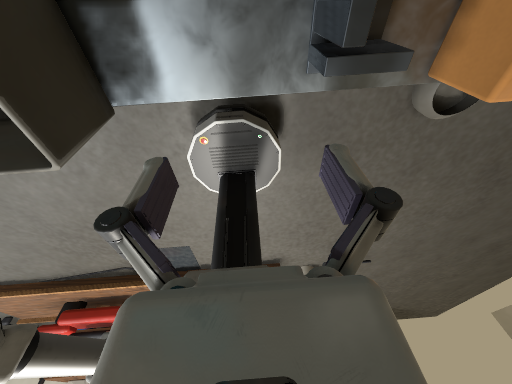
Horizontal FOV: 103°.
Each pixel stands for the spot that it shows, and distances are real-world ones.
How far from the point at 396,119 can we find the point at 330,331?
5.579 feet

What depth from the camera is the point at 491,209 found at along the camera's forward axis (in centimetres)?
215.6

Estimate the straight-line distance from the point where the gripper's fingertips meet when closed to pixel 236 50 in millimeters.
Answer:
309

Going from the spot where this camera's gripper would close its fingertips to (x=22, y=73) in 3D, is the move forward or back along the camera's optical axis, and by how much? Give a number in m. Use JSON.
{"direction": "forward", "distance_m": 0.106}

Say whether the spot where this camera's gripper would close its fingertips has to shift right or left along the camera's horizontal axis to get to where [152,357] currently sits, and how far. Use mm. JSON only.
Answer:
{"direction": "left", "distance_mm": 17}

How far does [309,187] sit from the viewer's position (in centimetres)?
177.4

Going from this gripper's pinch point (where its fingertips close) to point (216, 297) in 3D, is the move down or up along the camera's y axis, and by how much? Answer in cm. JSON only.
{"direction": "down", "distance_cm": 4.4}

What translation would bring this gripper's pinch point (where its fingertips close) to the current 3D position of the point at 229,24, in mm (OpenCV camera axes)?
(-36, -246, 189)

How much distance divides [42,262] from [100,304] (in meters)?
1.042

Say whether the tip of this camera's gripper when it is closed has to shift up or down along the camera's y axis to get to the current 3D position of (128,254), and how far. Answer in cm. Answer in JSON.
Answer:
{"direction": "down", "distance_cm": 4.4}

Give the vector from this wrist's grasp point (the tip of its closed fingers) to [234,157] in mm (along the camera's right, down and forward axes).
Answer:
(-121, -185, 1075)

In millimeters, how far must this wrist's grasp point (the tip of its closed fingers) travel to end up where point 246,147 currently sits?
1060

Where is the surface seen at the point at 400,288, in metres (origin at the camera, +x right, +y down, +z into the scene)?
(2.558, 1.708, 3.651)

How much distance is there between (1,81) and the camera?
0.720ft

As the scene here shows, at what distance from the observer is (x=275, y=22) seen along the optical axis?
0.326 m

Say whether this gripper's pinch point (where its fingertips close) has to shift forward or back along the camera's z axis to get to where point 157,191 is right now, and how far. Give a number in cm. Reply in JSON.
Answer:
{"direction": "back", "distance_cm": 2.5}

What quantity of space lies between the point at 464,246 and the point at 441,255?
0.905ft

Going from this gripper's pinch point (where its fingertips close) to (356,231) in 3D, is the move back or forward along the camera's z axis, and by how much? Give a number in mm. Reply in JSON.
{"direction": "back", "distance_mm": 54}

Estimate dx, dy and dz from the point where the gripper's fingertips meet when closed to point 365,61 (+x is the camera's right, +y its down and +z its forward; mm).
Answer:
(155, -161, 147)

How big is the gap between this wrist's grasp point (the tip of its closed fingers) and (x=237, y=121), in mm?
990
